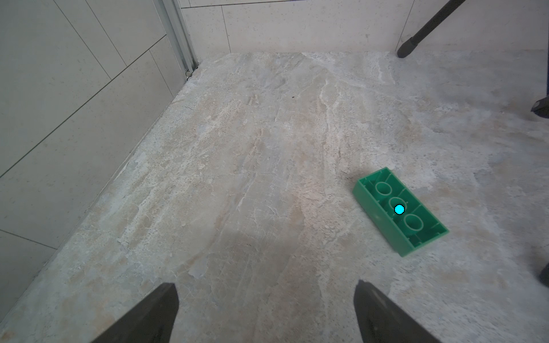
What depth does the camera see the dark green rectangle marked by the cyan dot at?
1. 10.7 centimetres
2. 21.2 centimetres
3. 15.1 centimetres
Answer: 3.
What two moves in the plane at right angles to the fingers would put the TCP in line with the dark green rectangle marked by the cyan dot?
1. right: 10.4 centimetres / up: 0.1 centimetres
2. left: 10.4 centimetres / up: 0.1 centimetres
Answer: 1.
